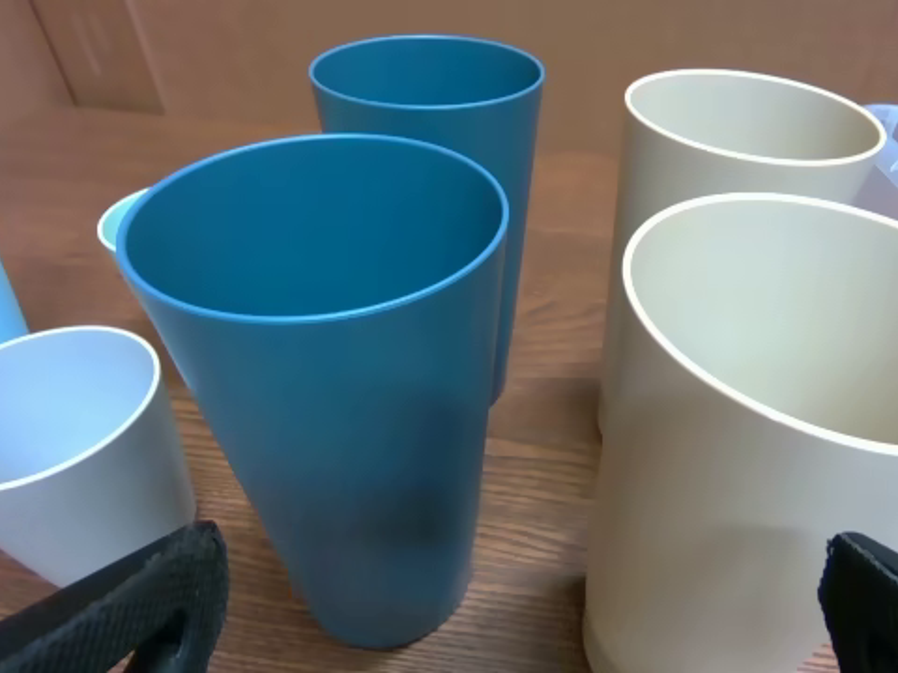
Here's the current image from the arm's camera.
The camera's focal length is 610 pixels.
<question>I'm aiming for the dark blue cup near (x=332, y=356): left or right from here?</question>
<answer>Left.</answer>
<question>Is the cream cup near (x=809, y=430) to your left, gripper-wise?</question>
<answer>No.</answer>
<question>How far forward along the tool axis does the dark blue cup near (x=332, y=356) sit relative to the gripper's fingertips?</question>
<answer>About 0.04m.</answer>
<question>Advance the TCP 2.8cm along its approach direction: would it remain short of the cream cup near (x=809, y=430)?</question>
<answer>No.</answer>
